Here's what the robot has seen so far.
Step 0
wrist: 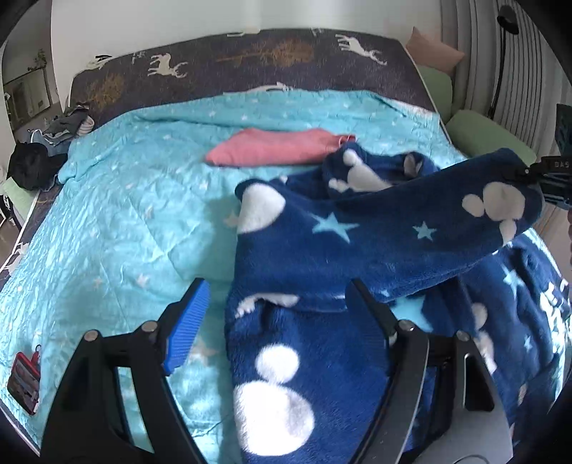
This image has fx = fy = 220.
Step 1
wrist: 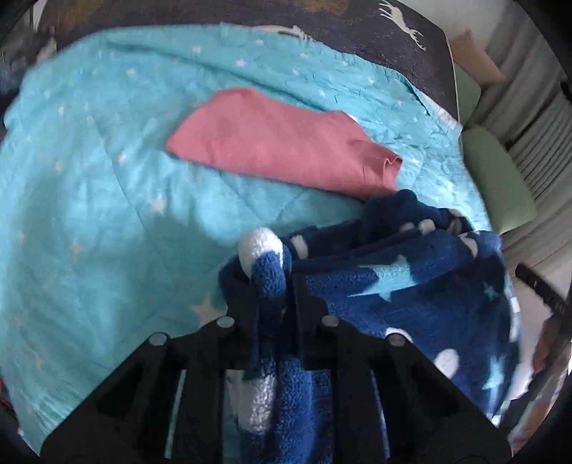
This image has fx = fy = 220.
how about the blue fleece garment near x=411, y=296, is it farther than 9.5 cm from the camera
yes

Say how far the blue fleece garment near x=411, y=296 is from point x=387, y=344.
approx. 11.4 cm

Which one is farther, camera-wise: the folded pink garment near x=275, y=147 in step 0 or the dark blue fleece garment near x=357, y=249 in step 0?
the folded pink garment

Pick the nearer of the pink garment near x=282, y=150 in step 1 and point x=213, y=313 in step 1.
point x=213, y=313 in step 1

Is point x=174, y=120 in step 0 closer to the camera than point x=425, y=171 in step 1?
no

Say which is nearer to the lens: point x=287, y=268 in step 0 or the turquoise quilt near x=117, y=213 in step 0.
point x=287, y=268 in step 0

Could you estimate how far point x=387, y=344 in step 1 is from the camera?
approx. 6.4 cm

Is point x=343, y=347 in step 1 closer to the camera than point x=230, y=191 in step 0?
yes

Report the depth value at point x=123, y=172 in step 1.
approx. 18.2 cm

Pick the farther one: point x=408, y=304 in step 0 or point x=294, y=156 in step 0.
point x=294, y=156 in step 0

